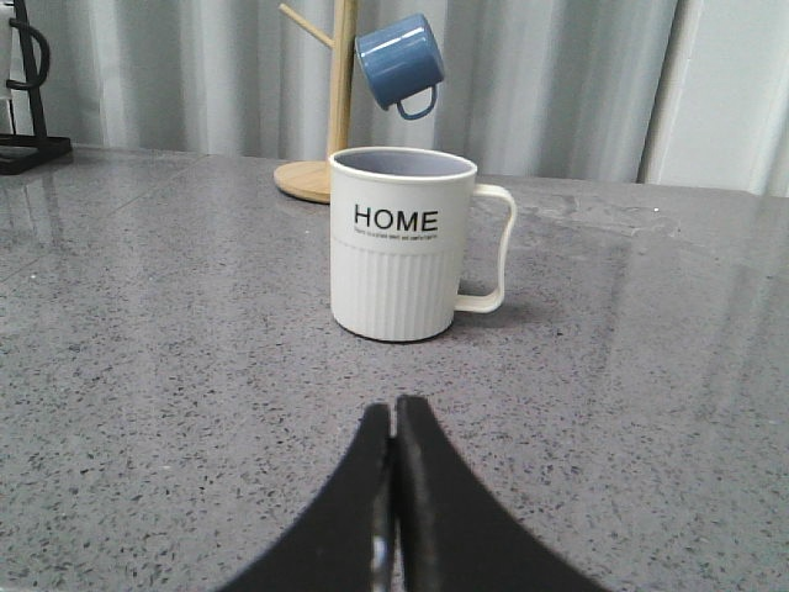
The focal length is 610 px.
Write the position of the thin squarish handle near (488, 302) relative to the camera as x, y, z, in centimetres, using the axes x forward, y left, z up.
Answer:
(36.7, -5.9, -1.3)
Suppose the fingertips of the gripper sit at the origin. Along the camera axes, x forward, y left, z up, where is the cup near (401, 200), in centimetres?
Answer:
(19.2, -0.2, 7.3)
